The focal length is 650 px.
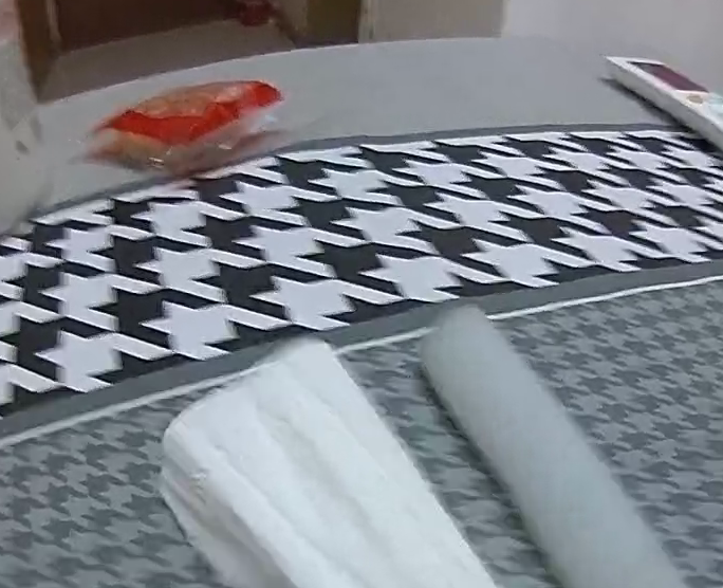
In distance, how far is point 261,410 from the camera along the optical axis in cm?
14.5

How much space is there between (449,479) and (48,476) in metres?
0.104

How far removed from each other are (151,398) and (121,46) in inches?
141.11

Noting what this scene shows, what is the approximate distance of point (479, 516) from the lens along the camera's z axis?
14.1cm

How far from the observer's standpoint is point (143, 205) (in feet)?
0.842

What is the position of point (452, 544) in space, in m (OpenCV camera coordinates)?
(0.018, 0.051, 0.125)

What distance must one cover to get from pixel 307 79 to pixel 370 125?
0.255 feet

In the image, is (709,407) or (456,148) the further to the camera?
(456,148)

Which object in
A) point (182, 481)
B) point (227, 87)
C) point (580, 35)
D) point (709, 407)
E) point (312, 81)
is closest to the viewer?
point (182, 481)

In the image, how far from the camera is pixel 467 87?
0.360 meters

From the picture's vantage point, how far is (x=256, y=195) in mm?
259

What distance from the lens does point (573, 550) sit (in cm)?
12.6

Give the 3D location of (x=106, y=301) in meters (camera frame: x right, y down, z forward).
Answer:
(-0.086, -0.001, 0.208)

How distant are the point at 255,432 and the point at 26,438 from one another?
0.074 m

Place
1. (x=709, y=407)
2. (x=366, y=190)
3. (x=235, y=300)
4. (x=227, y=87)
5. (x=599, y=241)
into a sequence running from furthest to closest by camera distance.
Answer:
(x=227, y=87) > (x=366, y=190) > (x=599, y=241) > (x=235, y=300) > (x=709, y=407)

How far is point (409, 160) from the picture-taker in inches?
11.10

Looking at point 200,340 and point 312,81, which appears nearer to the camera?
point 200,340

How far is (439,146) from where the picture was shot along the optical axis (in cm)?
29.4

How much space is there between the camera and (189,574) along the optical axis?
0.427ft

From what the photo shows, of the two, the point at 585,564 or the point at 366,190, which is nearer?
the point at 585,564

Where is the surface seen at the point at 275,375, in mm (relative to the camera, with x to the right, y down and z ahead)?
(-20, 19, 152)

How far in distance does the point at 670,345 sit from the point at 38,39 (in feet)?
11.117
